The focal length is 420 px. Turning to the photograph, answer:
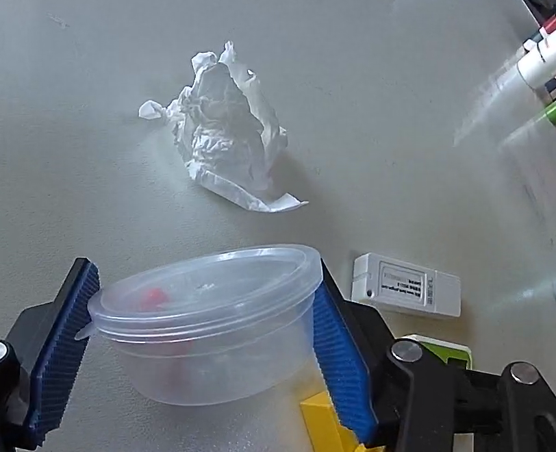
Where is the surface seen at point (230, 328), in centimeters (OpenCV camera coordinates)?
(-1.0, 2.2, 8.8)

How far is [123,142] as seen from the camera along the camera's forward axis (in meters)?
0.143

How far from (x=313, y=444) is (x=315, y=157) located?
0.116 metres

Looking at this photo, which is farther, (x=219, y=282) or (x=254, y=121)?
(x=254, y=121)

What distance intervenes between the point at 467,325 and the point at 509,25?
0.346 metres

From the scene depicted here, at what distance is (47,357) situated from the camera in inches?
2.88

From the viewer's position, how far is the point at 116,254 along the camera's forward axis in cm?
13.0

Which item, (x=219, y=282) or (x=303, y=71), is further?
(x=303, y=71)

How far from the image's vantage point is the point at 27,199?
0.121 meters

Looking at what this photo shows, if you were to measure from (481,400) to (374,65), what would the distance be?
0.635ft

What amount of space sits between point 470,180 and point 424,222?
0.181 ft

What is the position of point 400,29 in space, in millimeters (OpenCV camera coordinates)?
(87, -126, 251)

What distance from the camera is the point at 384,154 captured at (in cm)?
20.0

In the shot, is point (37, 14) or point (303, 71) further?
point (303, 71)

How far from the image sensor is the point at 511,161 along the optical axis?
0.847ft

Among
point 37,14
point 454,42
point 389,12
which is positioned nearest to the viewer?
point 37,14

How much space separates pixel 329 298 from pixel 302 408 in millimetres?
62

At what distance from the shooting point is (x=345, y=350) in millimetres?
89

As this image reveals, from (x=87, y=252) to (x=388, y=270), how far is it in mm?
113

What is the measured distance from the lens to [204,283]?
9.8 cm

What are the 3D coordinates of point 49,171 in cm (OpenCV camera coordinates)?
(-7.7, -1.7, 12.7)

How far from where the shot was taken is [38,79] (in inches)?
5.29

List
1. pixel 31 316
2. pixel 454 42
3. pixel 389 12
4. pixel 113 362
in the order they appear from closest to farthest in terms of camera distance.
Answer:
1. pixel 31 316
2. pixel 113 362
3. pixel 389 12
4. pixel 454 42
